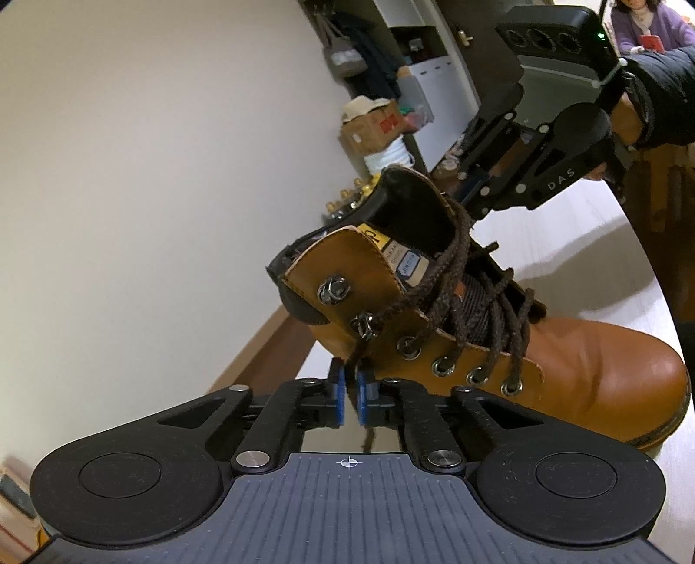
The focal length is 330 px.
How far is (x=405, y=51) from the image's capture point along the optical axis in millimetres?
2425

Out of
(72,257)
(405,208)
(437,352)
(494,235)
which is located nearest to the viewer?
(437,352)

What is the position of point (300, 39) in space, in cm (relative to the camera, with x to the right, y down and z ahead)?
(-31.2, -162.0, 165.4)

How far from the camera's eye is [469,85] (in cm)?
266.1

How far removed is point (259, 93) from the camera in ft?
4.949

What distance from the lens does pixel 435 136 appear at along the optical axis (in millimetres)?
2165

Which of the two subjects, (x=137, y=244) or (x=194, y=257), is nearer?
(x=137, y=244)

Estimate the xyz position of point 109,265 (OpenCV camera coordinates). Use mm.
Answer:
(-972, -90, 1060)

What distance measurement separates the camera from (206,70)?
4.134ft

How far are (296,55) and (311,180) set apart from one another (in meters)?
0.864

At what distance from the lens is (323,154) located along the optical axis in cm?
186.6

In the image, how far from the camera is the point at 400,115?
1.926 meters

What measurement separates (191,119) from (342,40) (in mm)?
1235

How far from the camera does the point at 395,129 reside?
189.6 cm

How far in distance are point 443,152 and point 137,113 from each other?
204.7 centimetres

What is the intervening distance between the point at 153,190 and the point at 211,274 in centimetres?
47.8

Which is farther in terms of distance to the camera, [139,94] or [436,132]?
[436,132]

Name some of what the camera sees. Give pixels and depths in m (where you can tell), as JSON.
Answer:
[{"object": "tan boot", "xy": [544, 347]}, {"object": "pale table", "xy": [608, 268], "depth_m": 0.241}]
